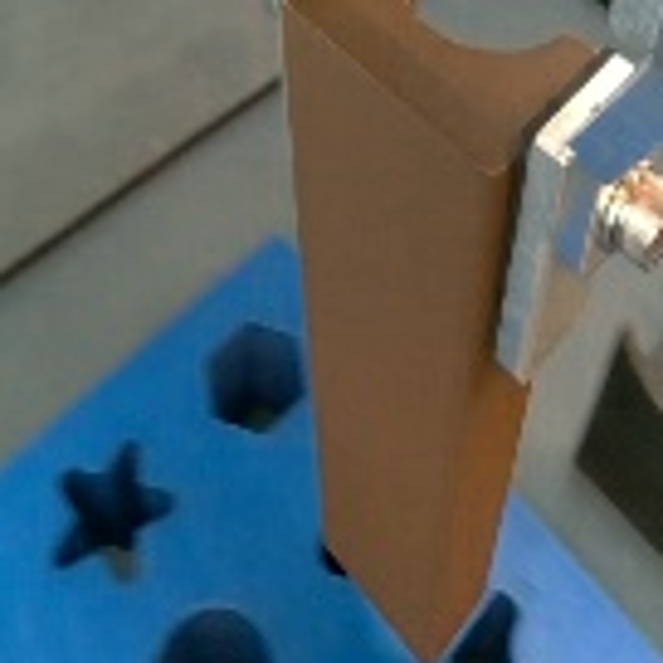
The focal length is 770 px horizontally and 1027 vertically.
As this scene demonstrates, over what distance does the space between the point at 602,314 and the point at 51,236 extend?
0.292 m

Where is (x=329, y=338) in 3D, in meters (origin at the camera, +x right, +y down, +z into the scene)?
(0.000, 0.001, 0.175)

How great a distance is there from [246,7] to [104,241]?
5.39 inches

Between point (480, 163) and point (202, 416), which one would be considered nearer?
point (480, 163)

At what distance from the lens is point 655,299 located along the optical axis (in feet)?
1.292

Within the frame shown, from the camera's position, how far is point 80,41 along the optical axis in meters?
0.409

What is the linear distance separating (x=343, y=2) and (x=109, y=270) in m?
0.297

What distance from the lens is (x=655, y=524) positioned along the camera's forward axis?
31.8cm

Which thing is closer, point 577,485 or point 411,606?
point 411,606

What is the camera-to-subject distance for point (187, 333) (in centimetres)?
31.9

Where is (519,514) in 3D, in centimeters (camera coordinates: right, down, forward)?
(7.0, 5.1, 27.8)

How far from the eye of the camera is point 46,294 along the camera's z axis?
0.397m

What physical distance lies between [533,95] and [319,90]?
39 mm

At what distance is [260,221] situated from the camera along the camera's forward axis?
42.3 centimetres

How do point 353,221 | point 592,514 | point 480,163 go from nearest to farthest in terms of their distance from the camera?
point 480,163 → point 353,221 → point 592,514

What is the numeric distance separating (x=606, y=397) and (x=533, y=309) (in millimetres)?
205

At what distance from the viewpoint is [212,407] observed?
0.320 m

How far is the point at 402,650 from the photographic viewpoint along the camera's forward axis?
0.837 ft

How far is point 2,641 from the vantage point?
25.9 cm

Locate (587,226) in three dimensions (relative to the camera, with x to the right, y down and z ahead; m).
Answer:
(0.037, -0.011, 0.110)

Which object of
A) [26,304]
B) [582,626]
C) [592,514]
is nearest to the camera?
[582,626]

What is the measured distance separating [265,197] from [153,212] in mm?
61

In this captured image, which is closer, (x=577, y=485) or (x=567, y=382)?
(x=577, y=485)
